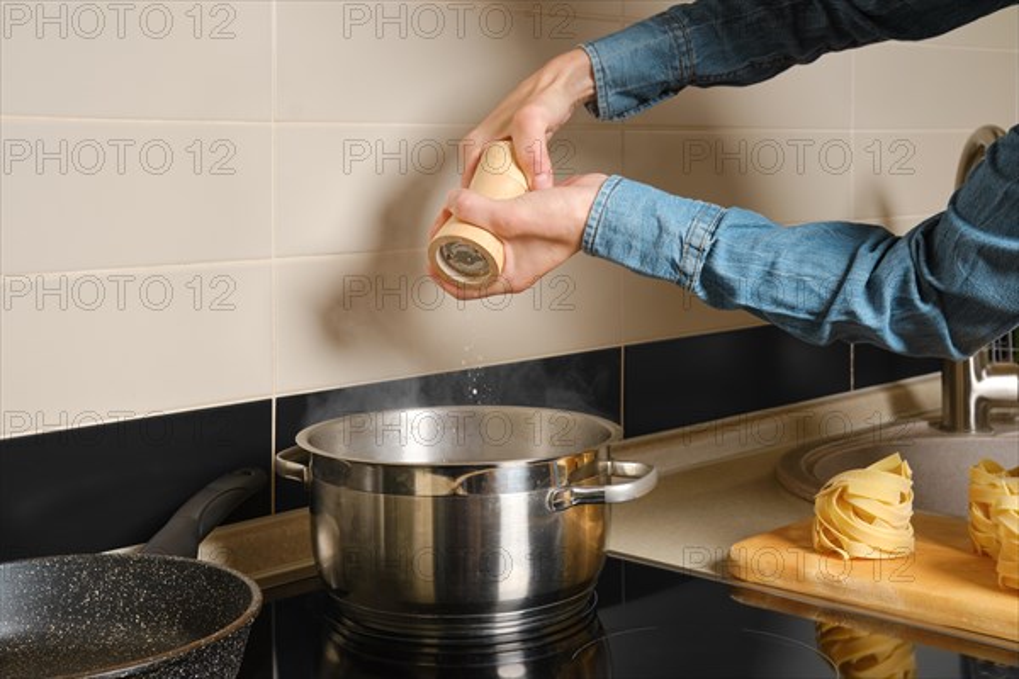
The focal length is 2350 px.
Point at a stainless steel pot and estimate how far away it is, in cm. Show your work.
Pixel: (461, 515)
Edges: (311, 518), (654, 484)
Size in pixels = sqrt((654 - 311)^2 + (518 - 484)^2) = 345 px
Real size ≈ 25.0 cm
Depth = focal length * real size / size in pixels = 2350 * 25.0 / 345 = 170.3 cm
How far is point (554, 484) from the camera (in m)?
1.69
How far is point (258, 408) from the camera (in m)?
1.86
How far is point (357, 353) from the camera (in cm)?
192.1
